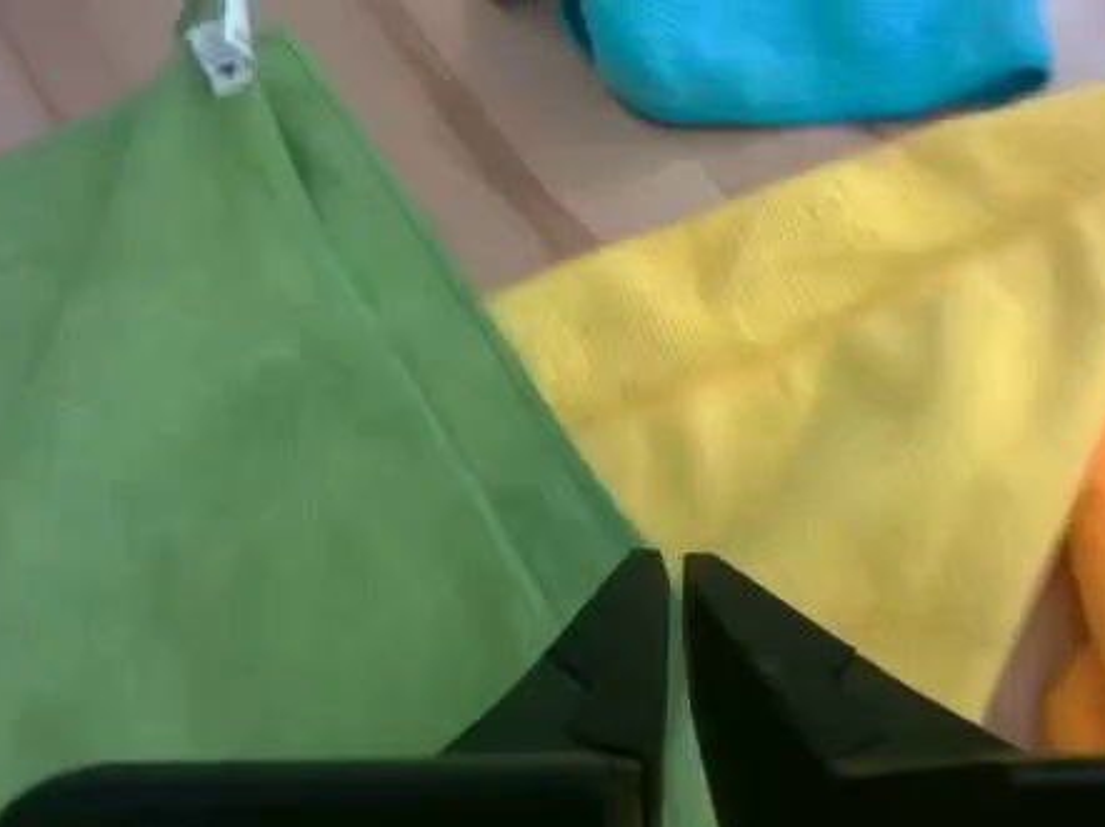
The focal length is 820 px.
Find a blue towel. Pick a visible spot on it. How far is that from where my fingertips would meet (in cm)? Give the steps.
Where the fingertips would meet: pixel (696, 588), depth ≈ 10.9 cm
Blue towel: pixel (706, 61), depth ≈ 24.8 cm
Ahead = object depth - fingertip depth = 24.8 - 10.9 = 13.9 cm
Right of the fingertips ≈ 1.7 cm
Down from the fingertips ≈ -13.8 cm
Straight-line distance = sqrt(ahead^2 + right^2 + down^2) = sqrt(13.9^2 + 1.7^2 + (-13.8)^2) = 19.7 cm
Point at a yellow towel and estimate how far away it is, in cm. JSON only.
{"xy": [828, 361], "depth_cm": 21.7}
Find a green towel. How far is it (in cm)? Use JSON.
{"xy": [223, 525], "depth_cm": 21.3}
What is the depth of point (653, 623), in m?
0.082
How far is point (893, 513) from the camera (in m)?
0.194
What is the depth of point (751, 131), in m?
0.257
